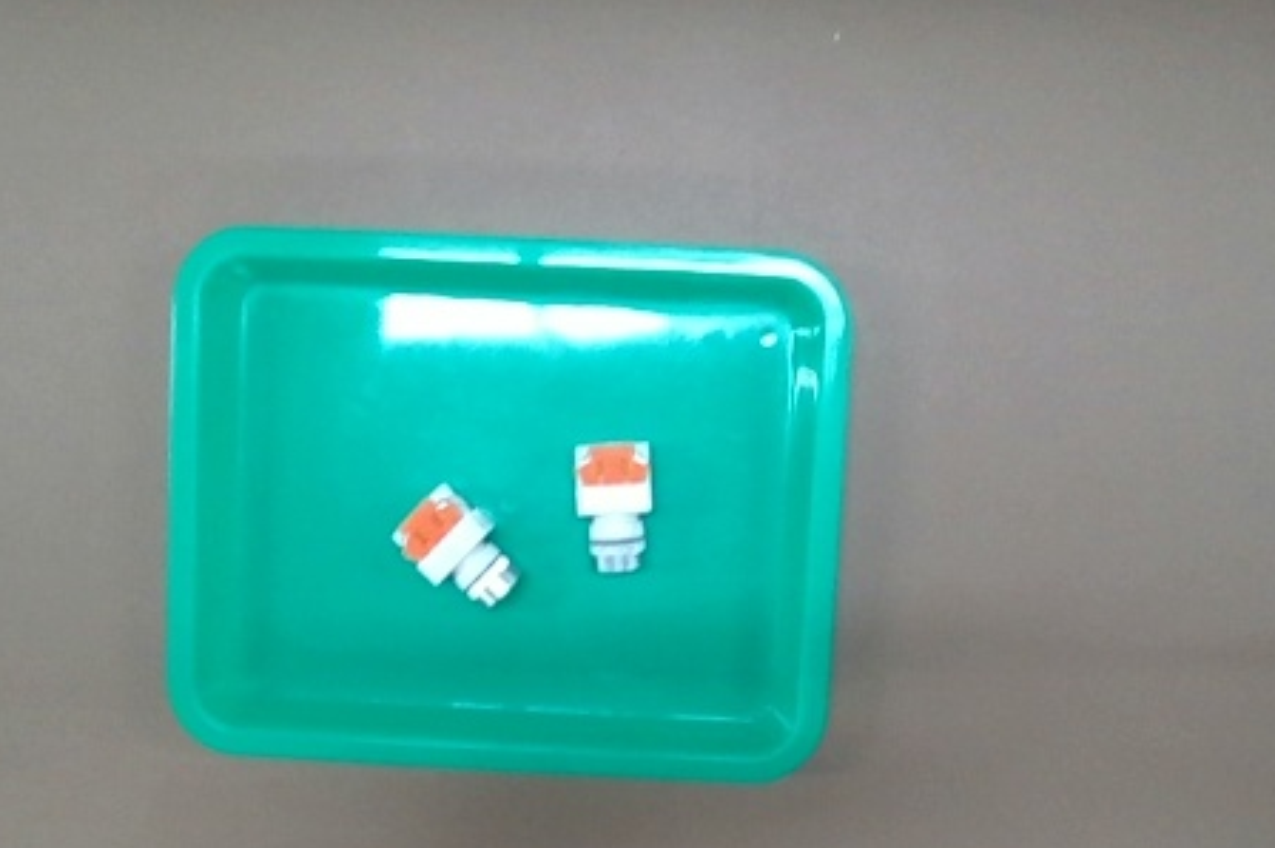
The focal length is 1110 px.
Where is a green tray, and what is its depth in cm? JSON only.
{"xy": [297, 613], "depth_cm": 57.9}
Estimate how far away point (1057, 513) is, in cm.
56.6
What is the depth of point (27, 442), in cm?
57.3
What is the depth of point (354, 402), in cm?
57.0
